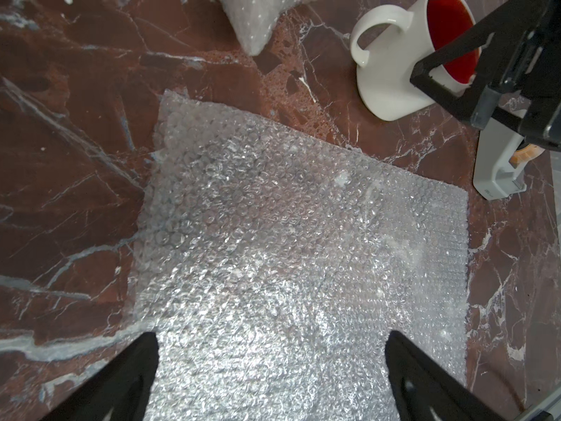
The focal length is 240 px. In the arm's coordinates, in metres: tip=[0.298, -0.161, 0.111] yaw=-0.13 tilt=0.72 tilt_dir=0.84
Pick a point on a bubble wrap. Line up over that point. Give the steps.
Bubble wrap: pixel (301, 247)
Where the gripper would land: (214, 292)
Error right in the image ≈ 0.080 m
Error up in the image ≈ 0.030 m
Image right, in the arm's axes = (cos(yaw), sin(yaw)) = (cos(-0.13), sin(-0.13)) = (0.992, -0.130)
Image up, in the arm's axes = (-sin(yaw), cos(yaw)) = (0.130, 0.992)
Move = error right * image right + error up * image up = 0.080 * (0.992, -0.130) + 0.030 * (0.130, 0.992) = (0.083, 0.019) m
Goal = tip + move = (0.298, -0.161) + (0.083, 0.019) = (0.381, -0.142) m
Length of the move = sqrt(0.083^2 + 0.019^2) = 0.085 m
Already lined up (within 0.02 m)? 0.085 >= 0.02, so no
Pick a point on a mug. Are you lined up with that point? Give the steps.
Mug: pixel (425, 27)
Where the gripper would land: (214, 292)
Error right in the image ≈ 0.149 m
Error up in the image ≈ 0.197 m
Image right, in the arm's axes = (cos(yaw), sin(yaw)) = (cos(-0.13), sin(-0.13)) = (0.992, -0.130)
Image up, in the arm's axes = (-sin(yaw), cos(yaw)) = (0.130, 0.992)
Move = error right * image right + error up * image up = 0.149 * (0.992, -0.130) + 0.197 * (0.130, 0.992) = (0.173, 0.176) m
Goal = tip + move = (0.298, -0.161) + (0.173, 0.176) = (0.471, 0.015) m
Length of the move = sqrt(0.173^2 + 0.176^2) = 0.247 m
Lined up (within 0.02 m)? 0.247 >= 0.02, so no
